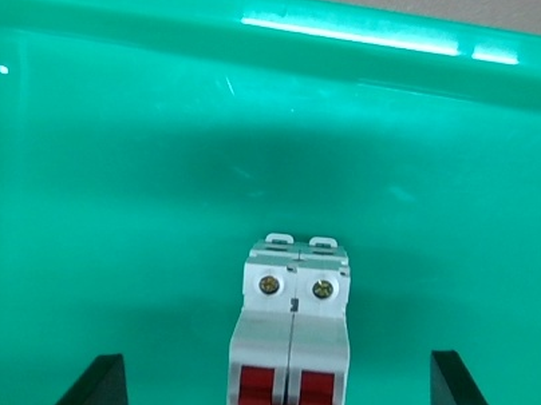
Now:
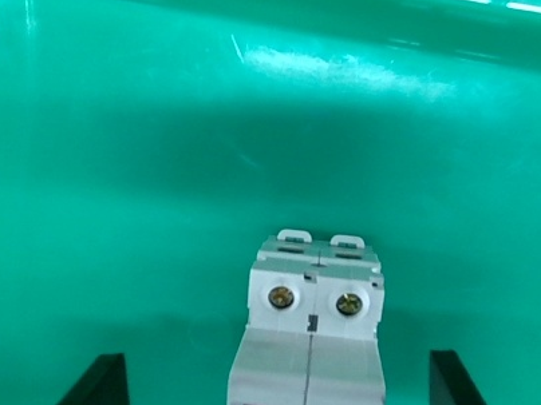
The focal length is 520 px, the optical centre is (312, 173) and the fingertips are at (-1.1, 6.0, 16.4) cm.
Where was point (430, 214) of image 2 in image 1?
[390, 218]
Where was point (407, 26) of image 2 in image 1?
[369, 68]
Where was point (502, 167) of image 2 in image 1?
[448, 179]
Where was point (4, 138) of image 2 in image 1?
[37, 160]
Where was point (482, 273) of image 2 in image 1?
[434, 266]
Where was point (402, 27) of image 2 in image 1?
[365, 69]
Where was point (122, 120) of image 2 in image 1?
[135, 144]
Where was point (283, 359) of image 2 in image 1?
[271, 331]
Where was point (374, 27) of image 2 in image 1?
[341, 69]
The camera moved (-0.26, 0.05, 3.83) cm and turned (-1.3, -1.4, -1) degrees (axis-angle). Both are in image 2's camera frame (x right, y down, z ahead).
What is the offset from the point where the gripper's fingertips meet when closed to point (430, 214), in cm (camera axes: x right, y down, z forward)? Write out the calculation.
Same point in image 1: (390, 218)
Lens distortion: small
With the camera's turn undone = (390, 218) rotated by (1.3, 1.4, 1) degrees = (402, 208)
Parallax in x = 402 - 430 = -28 px
Pixels from centre = 402 - 312 = 90 px
Depth = (focal length × move right - pixels from centre × move ahead) / parallax = (520 × (-0.26) - 90 × 3.83) / (-28) = (-135.2 - 344.7) / (-28) = -479.9 / (-28) = 17.1 cm
Right of the camera = (x - centre x) × depth / focal length = (430 - 312) × 17.1 / 520 = 3.9 cm
Down from the camera = (y - centre y) × depth / focal length = (214 - 173) × 17.1 / 520 = 1.3 cm
From the fingertips = (right, down, depth) - fingertips = (3.9, 1.3, 17.1) - (-1.1, 6.0, 16.4) = (5.0, -4.7, 0.7) cm
Is that point where the fingertips would close? no
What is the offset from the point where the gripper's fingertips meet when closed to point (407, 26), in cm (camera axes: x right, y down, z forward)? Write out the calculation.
Same point in image 1: (369, 68)
Lens distortion: small
With the camera's turn undone = (369, 68) rotated by (1.3, 1.4, 1) degrees = (384, 56)
Parallax in y = 56 - 26 = 30 px
Pixels from centre = 56 - 173 = -117 px
Depth = (focal length × move down - pixels from centre × move ahead) / parallax = (520 × 0.05 - (-117) × 3.83) / 30 = (26 - (-448.11)) / 30 = 474.11 / 30 = 15.8 cm
Right of the camera = (x - centre x) × depth / focal length = (407 - 312) × 15.8 / 520 = 2.9 cm
Down from the camera = (y - centre y) × depth / focal length = (26 - 173) × 15.8 / 520 = -4.5 cm
From the fingertips = (right, down, depth) - fingertips = (2.9, -4.5, 15.8) - (-1.1, 6.0, 16.4) = (4.0, -10.5, -0.6) cm
Is that point where the fingertips would close? no
